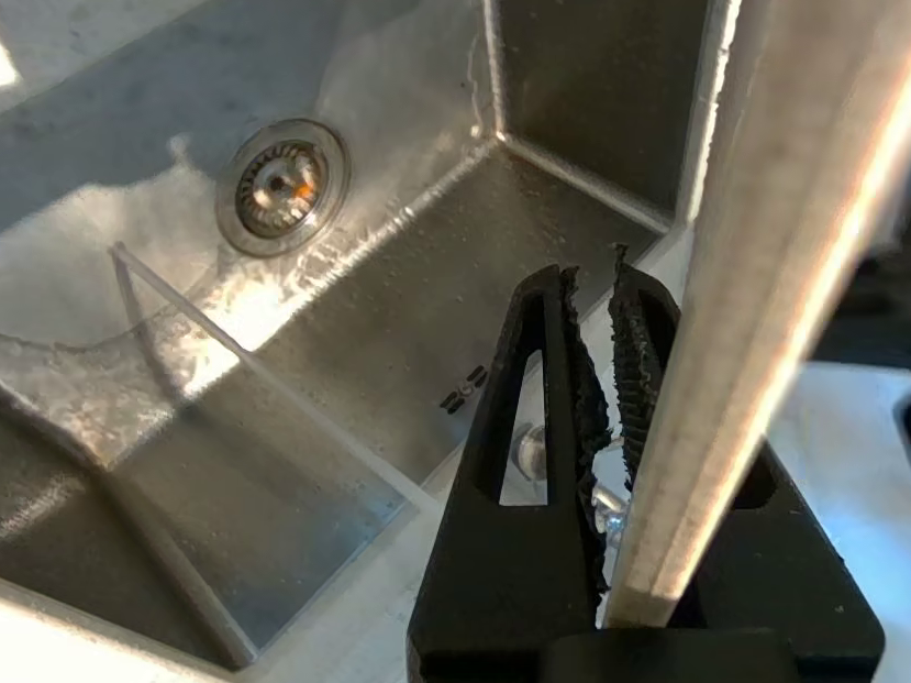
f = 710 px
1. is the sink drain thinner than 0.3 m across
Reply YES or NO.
YES
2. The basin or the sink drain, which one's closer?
sink drain
